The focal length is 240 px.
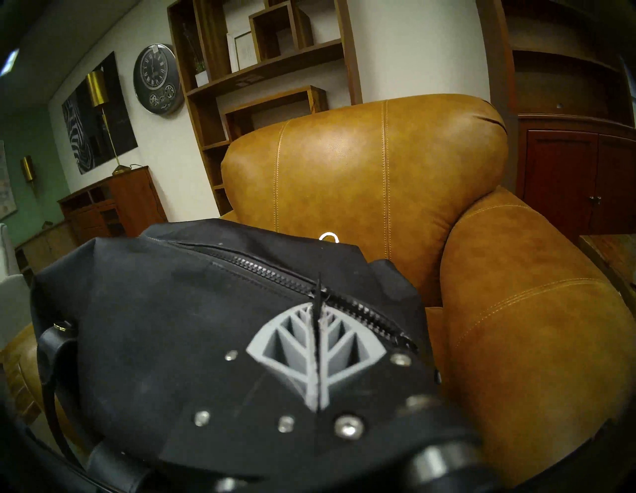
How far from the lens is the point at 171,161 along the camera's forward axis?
2.127m

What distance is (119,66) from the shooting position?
182.4 cm

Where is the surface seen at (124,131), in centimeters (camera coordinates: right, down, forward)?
(-192.9, -111.5, 213.5)

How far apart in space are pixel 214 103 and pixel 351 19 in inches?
44.12

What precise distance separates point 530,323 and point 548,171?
1.167m

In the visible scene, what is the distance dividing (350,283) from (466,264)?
35.4 cm

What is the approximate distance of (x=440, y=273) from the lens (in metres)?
0.503

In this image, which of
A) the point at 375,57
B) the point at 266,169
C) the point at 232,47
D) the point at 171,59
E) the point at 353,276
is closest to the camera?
the point at 353,276

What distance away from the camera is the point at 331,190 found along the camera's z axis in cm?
57.3

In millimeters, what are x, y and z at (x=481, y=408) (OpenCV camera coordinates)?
(173, 174, 210)

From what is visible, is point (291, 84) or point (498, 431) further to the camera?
point (291, 84)

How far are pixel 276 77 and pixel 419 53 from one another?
3.013 ft

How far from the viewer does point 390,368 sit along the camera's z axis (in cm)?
6.7

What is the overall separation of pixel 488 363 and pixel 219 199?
6.047ft

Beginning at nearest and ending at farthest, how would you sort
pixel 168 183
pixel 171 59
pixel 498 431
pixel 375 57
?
pixel 498 431 < pixel 375 57 < pixel 171 59 < pixel 168 183

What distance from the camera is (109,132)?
2.158m

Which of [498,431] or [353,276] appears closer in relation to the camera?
[353,276]

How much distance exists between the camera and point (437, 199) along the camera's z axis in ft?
1.689

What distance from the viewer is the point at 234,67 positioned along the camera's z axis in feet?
4.962

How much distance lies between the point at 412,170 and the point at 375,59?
121.8 centimetres

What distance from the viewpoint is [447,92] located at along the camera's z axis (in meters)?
1.259

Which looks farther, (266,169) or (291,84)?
(291,84)

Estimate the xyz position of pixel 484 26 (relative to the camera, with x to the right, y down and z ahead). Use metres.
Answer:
(0.905, -1.144, 0.966)
